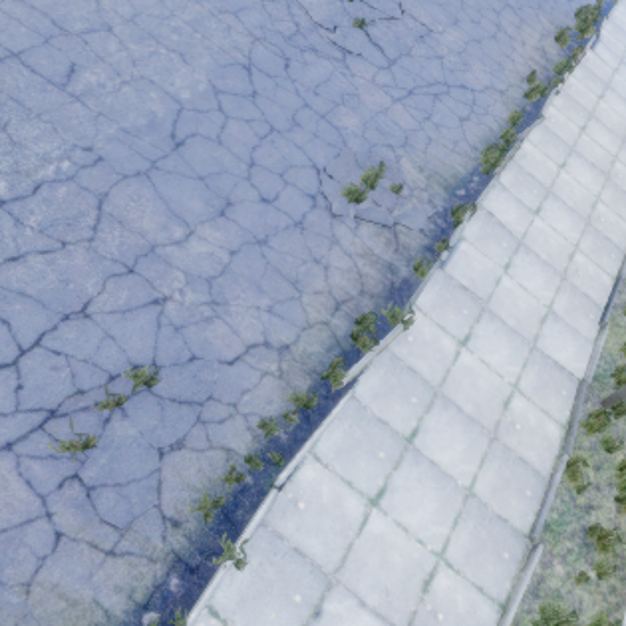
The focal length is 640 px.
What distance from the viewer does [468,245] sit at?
10555mm

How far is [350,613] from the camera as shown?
22.0 feet

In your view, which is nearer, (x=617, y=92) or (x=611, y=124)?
(x=611, y=124)

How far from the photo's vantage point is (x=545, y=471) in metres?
8.73

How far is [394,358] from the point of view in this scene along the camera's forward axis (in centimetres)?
871

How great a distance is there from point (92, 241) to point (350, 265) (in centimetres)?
352

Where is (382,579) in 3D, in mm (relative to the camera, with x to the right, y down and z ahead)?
(791, 2956, 7039)

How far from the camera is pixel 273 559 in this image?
6.70 m

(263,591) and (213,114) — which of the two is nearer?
(263,591)

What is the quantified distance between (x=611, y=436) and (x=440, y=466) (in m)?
3.07

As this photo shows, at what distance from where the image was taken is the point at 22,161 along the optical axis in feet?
26.3

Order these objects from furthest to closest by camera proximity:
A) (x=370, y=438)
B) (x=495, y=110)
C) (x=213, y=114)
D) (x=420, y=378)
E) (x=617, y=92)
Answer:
(x=617, y=92) → (x=495, y=110) → (x=213, y=114) → (x=420, y=378) → (x=370, y=438)

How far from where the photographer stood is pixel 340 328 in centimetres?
861

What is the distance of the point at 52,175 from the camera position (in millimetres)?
8089

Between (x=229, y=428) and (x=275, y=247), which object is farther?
(x=275, y=247)

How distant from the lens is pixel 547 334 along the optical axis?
401 inches

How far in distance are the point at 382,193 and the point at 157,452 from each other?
5.65m

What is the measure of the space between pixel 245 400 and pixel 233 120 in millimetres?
4656

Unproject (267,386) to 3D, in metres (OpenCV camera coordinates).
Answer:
(-0.53, 0.89, 7.73)

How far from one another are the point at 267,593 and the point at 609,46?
696 inches

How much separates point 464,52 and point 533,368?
26.0 ft

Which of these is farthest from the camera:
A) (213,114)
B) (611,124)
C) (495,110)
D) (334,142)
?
(611,124)

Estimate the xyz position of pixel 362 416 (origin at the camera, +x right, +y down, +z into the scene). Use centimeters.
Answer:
(65, 131, 803)
